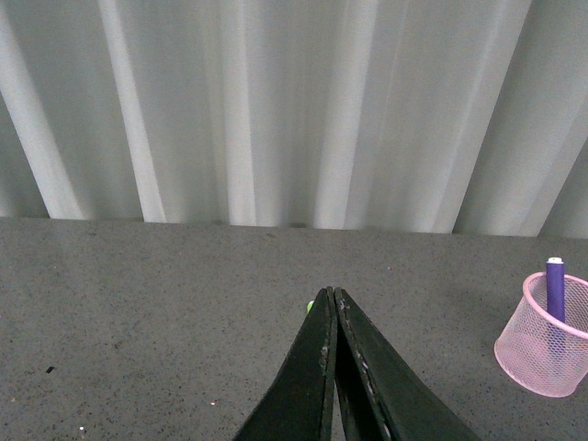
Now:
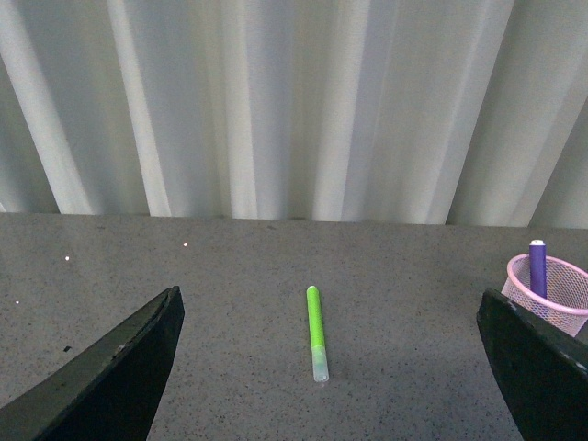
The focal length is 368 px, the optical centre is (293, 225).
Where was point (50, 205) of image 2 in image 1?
[39, 209]
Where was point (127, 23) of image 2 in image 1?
[118, 19]
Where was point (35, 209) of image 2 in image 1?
[23, 214]
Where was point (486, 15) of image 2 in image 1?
[502, 14]
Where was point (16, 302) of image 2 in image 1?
out of view
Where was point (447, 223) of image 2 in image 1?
[454, 232]
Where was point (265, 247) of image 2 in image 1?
[264, 257]
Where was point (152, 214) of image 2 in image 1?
[146, 220]
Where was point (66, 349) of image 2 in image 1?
[49, 370]
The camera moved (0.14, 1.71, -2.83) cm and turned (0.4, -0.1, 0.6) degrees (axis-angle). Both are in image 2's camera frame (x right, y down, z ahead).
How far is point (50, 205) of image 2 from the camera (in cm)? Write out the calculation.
In image 1: (39, 209)
Lens distortion: small
Corrected for the turn = (39, 209) rotated by (-0.4, 0.1, -0.6) degrees = (40, 214)
Shift in x = 40 - 50 = -10 px
Pixels from centre = 40 - 293 = -253 px
Depth = (focal length × move right - pixels from centre × move ahead) / shift = (368 × 0.14 - (-253) × (-2.83)) / (-10) = (51.52 - 715.99) / (-10) = -664.47 / (-10) = 66.4 cm
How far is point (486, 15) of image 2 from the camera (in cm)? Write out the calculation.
In image 1: (502, 14)
Lens distortion: small
Corrected for the turn = (502, 14) rotated by (-0.4, 0.1, -0.6) degrees = (500, 15)
Shift in x = 500 - 486 = 14 px
Pixels from centre = 500 - 293 = 207 px
Depth = (focal length × move right - pixels from centre × move ahead) / shift = (368 × 0.14 - 207 × (-2.83)) / 14 = (51.52 - (-585.81)) / 14 = 637.33 / 14 = 45.5 cm
